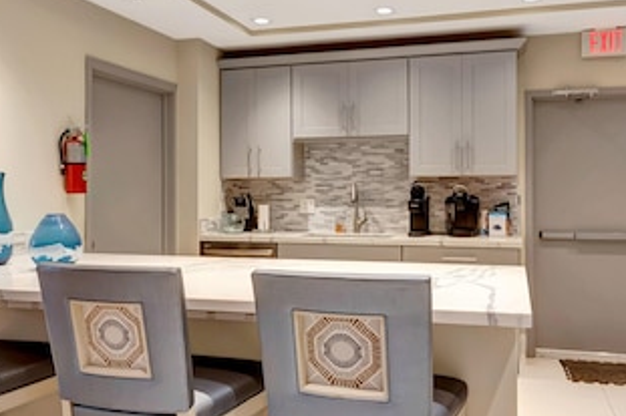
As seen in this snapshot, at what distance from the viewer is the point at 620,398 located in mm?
3753

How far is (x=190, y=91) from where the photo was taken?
4.79 metres

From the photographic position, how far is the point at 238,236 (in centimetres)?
487

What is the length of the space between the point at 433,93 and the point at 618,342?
2.31 metres

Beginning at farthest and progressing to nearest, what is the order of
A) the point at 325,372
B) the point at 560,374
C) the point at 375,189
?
the point at 375,189, the point at 560,374, the point at 325,372

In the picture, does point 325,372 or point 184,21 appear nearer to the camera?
point 325,372

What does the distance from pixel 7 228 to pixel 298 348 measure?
72.7 inches

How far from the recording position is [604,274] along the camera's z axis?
182 inches

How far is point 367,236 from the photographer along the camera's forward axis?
4701 mm

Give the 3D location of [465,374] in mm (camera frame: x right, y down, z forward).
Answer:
(491, 532, 1998)

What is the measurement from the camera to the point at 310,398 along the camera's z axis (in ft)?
5.21

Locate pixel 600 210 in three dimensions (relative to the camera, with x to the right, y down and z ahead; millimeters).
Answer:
(2177, 13, 4644)

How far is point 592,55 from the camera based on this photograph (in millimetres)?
4427

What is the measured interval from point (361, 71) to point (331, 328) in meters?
3.55

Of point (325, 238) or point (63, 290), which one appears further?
point (325, 238)

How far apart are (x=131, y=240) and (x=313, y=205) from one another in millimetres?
1521

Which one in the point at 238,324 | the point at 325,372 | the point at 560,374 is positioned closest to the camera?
the point at 325,372

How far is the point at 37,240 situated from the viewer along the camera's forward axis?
106 inches

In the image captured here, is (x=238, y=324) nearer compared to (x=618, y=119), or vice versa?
(x=238, y=324)

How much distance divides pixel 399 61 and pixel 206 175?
174cm

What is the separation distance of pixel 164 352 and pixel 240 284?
0.56 m

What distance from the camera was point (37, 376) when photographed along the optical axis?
7.26ft

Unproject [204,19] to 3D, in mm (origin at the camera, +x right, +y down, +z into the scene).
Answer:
(-729, -1283, 4245)
